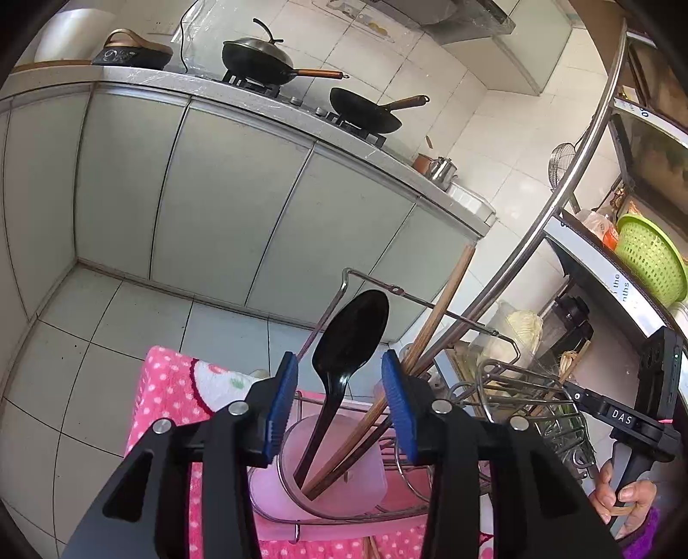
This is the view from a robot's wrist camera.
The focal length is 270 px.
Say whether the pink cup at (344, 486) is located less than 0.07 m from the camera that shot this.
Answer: No.
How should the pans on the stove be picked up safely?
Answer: Grip them by their long handles and keep them level.
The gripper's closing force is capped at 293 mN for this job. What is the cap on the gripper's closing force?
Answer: 293 mN
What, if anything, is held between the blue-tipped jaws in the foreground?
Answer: Nothing appears to be gripped; the jaws are open.
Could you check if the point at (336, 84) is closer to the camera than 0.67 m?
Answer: No.
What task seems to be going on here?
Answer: Picking up or putting away a kitchen utensil
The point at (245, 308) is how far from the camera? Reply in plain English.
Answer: Approximately 0.997 m.
